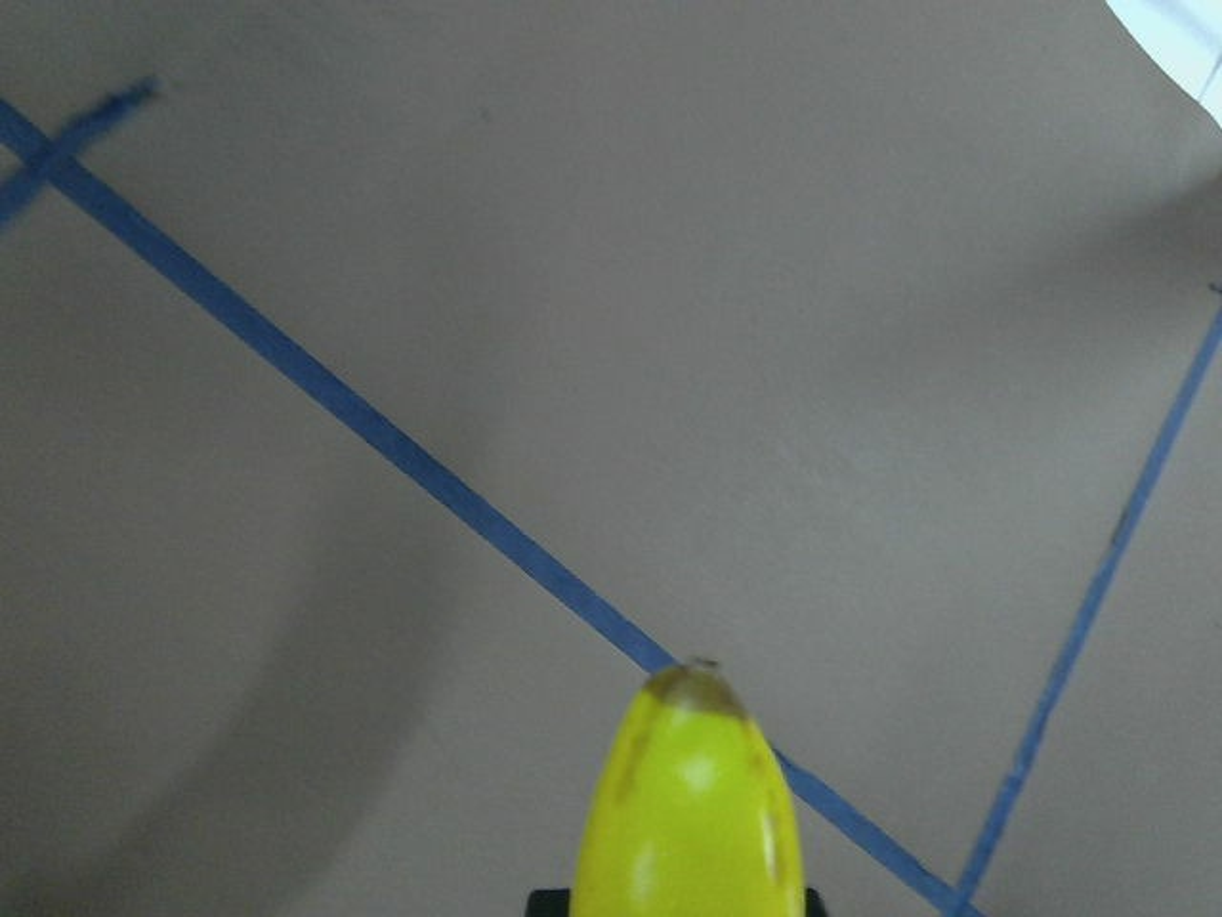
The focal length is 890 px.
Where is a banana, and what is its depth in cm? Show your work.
Position in the image: (690, 826)
Endpoints: (596, 789), (787, 789)
Size in pixels = 787 - 596 = 191 px
Real size: about 3.2 cm
Depth = focal length * real size / size in pixels = 890 * 3.2 / 191 = 14.9 cm
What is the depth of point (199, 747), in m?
0.26
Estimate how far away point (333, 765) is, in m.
0.27
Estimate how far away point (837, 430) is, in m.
0.35
